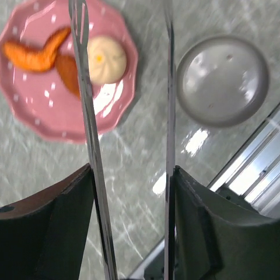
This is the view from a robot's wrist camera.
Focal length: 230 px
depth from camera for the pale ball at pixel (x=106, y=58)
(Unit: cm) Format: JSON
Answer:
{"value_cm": 27}
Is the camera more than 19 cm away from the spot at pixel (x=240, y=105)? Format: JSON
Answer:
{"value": true}
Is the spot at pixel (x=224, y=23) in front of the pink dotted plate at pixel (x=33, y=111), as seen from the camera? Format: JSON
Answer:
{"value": true}
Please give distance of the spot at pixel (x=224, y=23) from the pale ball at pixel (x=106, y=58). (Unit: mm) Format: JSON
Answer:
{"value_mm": 155}
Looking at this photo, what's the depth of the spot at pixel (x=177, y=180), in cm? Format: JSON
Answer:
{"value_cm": 12}
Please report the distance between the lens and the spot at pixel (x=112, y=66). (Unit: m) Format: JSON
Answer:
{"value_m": 0.28}
